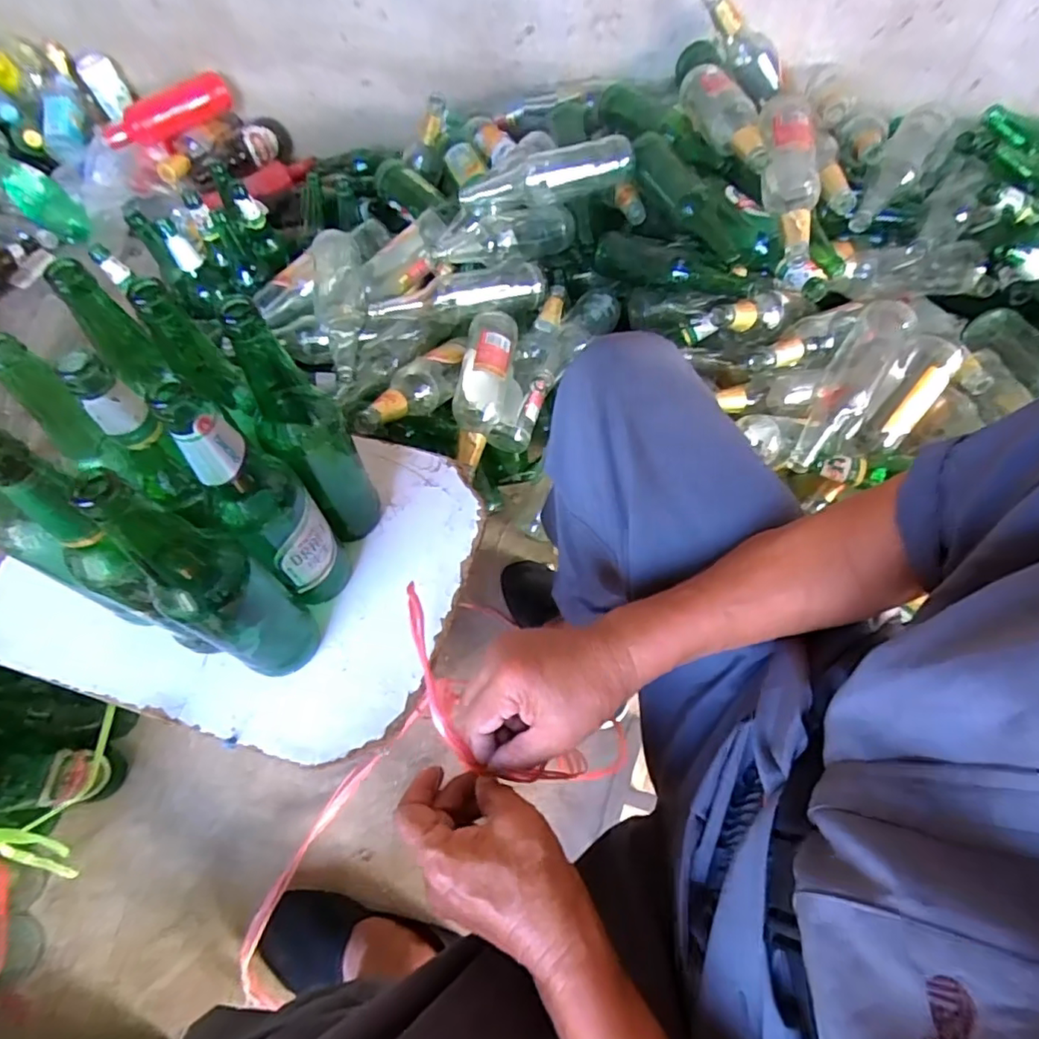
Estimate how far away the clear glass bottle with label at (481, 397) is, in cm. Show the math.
Edge pixels: (502, 312), (463, 477)
Actual size: about 23.2 cm
Apparent size = sqrt((502 - 463)^2 + (477 - 312)^2) = 170 px
Focal length: about 580 px
Depth = focal length * actual size / apparent size = 580 * 23.2 / 170 = 79.2 cm
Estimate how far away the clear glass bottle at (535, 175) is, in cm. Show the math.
Edge pixels: (458, 200), (634, 158)
Actual size: about 26.7 cm
Apparent size = sqrt((634 - 458)^2 + (200 - 158)^2) = 181 px
Depth = focal length * actual size / apparent size = 580 * 26.7 / 181 = 85.6 cm
